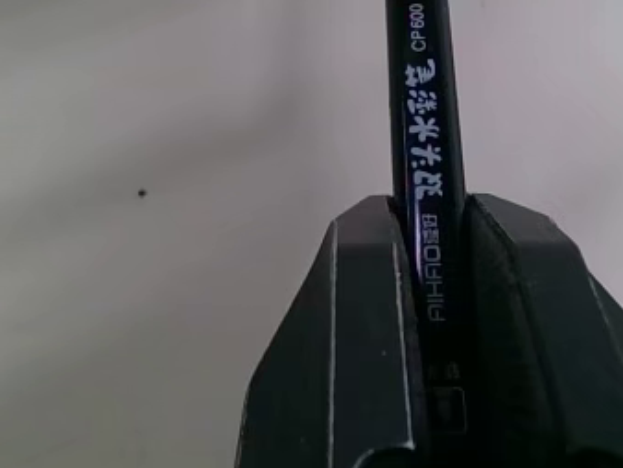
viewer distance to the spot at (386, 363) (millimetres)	64
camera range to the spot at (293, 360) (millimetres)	66
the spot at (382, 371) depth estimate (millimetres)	64
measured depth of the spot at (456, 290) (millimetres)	85
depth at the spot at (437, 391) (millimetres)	82
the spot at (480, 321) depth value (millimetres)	82
